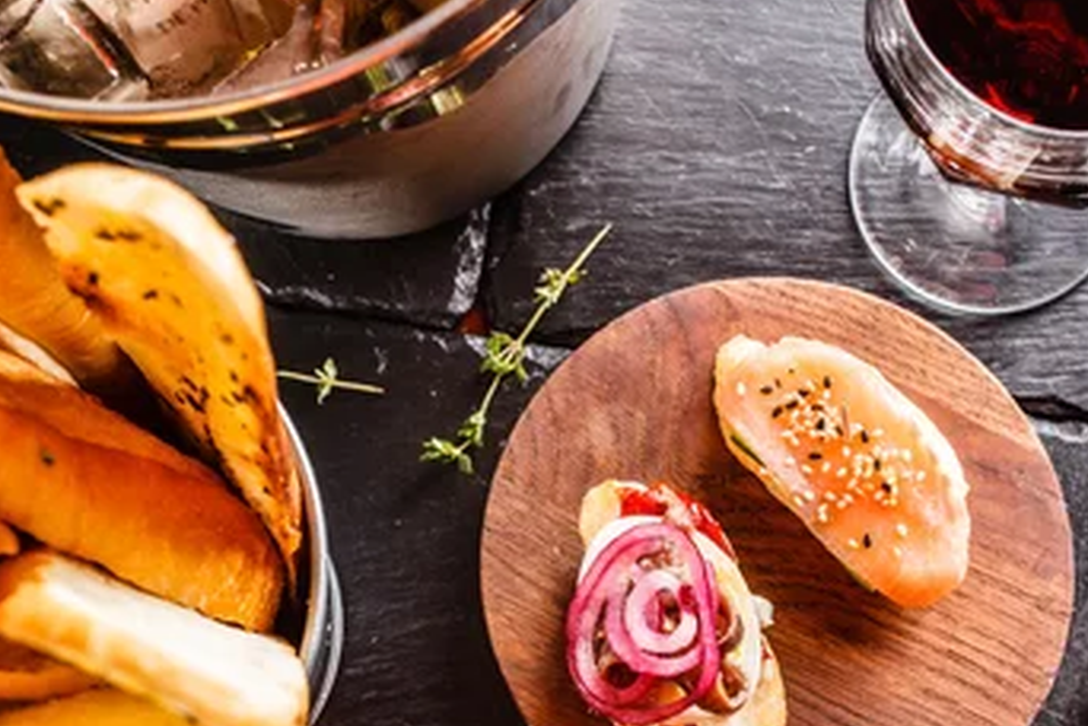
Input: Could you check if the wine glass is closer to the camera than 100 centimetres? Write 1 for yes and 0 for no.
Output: 1
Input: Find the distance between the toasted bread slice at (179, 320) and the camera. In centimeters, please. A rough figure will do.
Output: 54
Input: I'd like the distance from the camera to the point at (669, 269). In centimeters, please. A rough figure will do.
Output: 75
